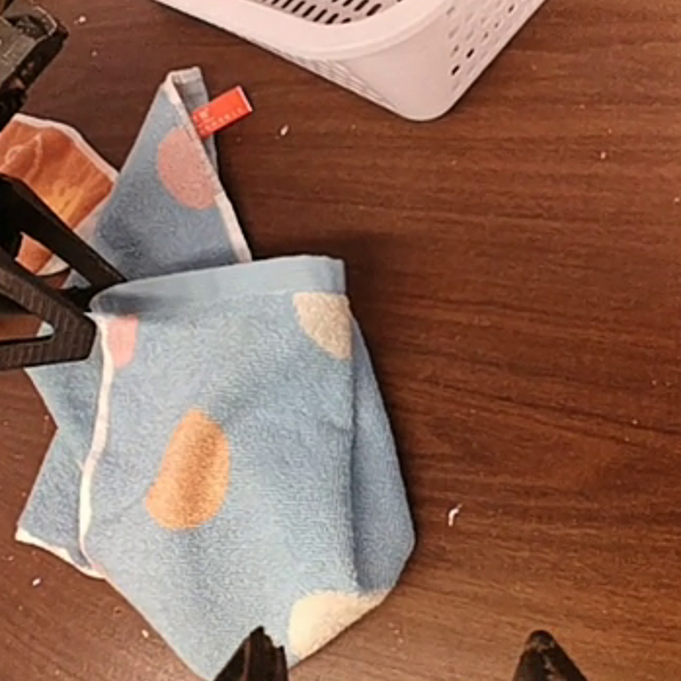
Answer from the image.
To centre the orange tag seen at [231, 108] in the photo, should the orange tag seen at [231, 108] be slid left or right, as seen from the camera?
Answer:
right
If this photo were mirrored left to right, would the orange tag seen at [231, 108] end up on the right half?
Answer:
yes
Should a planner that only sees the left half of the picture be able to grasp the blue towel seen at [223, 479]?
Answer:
yes
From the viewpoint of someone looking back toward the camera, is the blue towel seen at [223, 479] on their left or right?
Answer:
right
